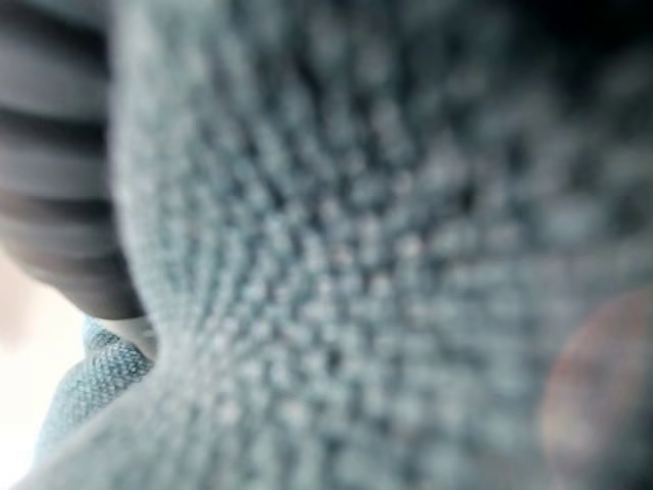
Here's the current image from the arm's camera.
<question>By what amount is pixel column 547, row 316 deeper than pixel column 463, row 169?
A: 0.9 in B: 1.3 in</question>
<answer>A</answer>
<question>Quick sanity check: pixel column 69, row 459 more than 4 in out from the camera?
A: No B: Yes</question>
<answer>A</answer>
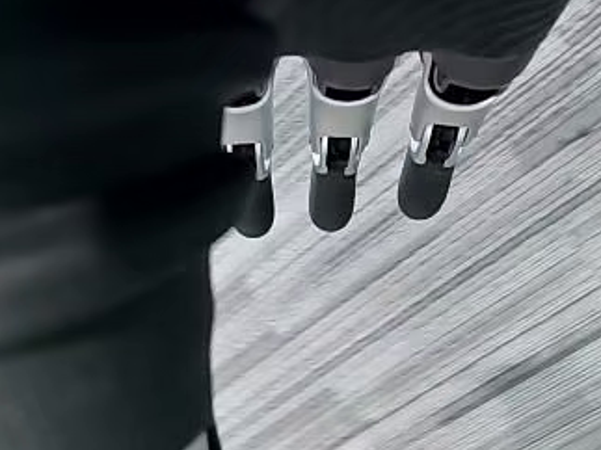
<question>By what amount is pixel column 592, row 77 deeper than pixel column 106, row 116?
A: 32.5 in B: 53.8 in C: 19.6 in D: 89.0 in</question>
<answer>C</answer>
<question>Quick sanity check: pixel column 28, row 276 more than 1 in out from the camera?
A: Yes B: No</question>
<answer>A</answer>
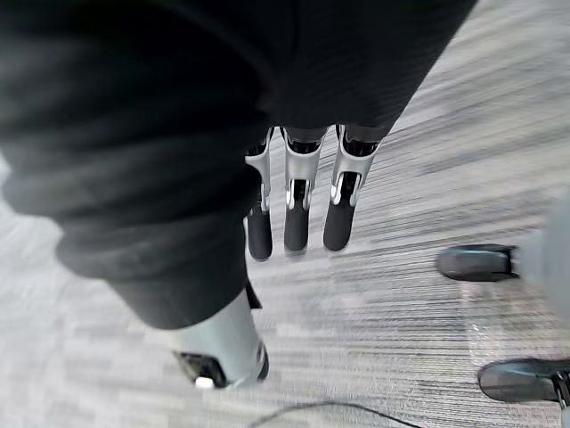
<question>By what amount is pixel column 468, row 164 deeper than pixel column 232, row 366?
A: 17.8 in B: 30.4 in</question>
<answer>A</answer>
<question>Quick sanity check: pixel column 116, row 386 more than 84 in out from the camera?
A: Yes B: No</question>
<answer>B</answer>
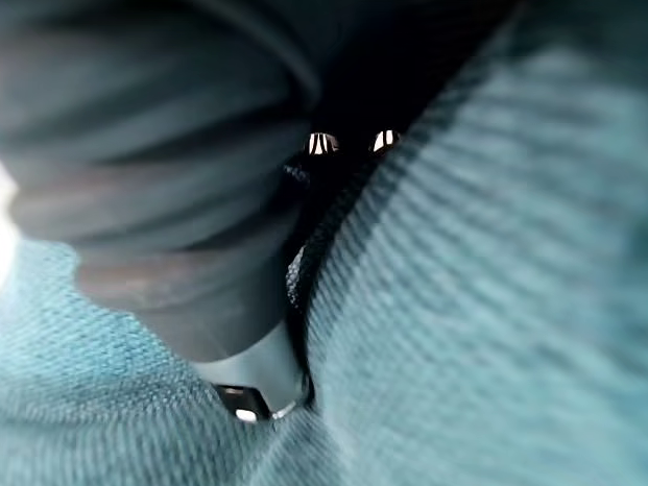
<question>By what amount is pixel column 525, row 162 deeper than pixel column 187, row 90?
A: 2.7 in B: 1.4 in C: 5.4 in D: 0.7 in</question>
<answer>B</answer>
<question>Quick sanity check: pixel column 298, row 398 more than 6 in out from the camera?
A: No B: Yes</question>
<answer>A</answer>
